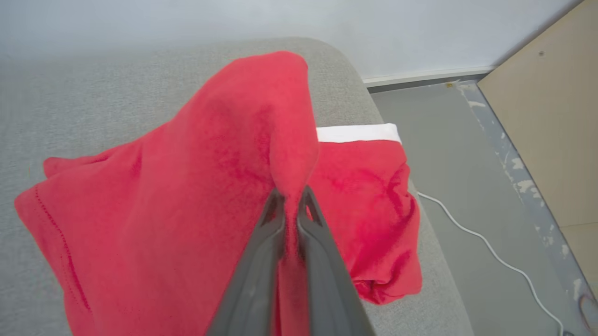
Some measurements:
Pixel (520, 158) appears at a camera distance of 77.4 cm.
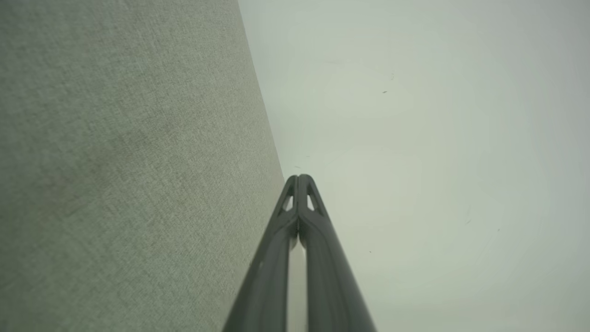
Pixel (97, 41) appears at a camera distance of 12.1 cm.
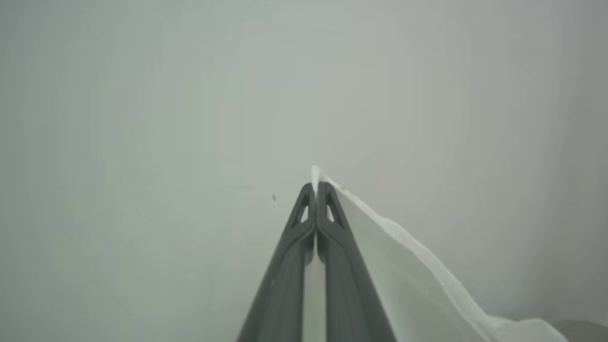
Pixel (45, 173) appears at a camera distance of 29.0 cm.
